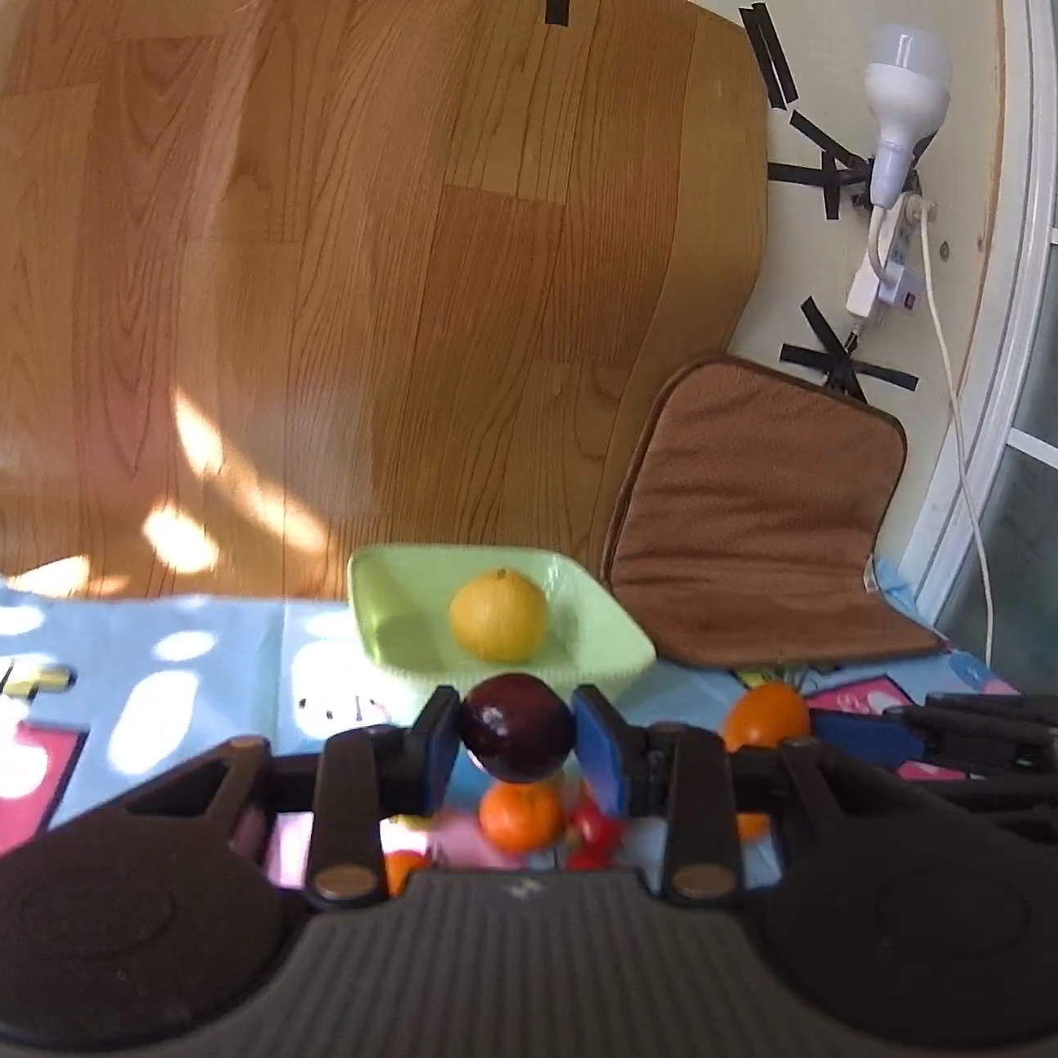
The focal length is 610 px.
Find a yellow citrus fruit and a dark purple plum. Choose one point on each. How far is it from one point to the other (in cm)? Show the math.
Yellow citrus fruit: pixel (498, 615), depth ≈ 38.9 cm
Dark purple plum: pixel (516, 727), depth ≈ 13.7 cm
Gap across the image ≈ 1.5 cm
Depth gap = 38.9 − 13.7 = 25.2 cm
Straight-line distance = √(gap across the image² + depth gap²) = √(1.5² + 25.2²) = 25.2 cm
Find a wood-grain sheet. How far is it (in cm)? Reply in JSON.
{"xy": [315, 286], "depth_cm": 37.8}
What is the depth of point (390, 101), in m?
0.324
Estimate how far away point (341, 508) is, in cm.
47.8
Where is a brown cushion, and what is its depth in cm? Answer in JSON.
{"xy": [754, 522], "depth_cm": 58.7}
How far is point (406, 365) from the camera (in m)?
0.425
